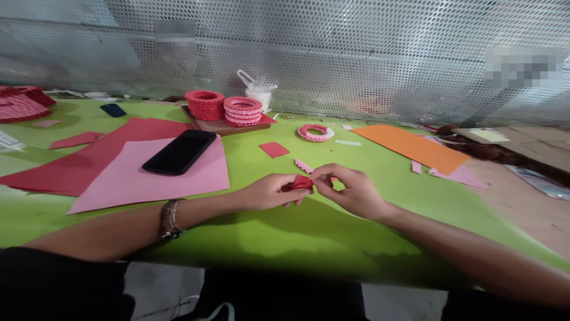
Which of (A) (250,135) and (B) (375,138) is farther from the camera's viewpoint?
(B) (375,138)

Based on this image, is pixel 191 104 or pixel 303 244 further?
pixel 191 104

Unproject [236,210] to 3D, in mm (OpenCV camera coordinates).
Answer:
(-56, 85, 179)

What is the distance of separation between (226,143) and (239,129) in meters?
0.092

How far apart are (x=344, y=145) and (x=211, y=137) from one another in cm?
37.6

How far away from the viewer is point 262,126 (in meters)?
0.479

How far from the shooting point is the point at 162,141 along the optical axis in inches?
12.84

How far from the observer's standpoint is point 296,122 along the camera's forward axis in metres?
0.557

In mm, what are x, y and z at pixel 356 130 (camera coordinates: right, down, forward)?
(283, -147, 529)

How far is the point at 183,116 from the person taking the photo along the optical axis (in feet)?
1.507

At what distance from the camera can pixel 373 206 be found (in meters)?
0.165

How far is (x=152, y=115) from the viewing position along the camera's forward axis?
455 mm

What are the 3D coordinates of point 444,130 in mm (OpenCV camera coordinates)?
(660, -154, 568)

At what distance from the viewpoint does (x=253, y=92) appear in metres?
0.500

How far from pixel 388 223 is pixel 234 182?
24.7 cm

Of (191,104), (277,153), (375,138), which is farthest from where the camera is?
(375,138)

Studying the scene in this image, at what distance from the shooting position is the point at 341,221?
0.207m

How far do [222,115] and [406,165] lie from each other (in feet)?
1.882

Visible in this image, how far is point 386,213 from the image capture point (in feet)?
0.547

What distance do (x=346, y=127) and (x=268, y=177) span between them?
1.610ft

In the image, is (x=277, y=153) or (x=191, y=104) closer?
(x=277, y=153)

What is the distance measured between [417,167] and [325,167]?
36.4cm

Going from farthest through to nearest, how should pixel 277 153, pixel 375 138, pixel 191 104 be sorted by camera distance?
pixel 375 138 → pixel 191 104 → pixel 277 153
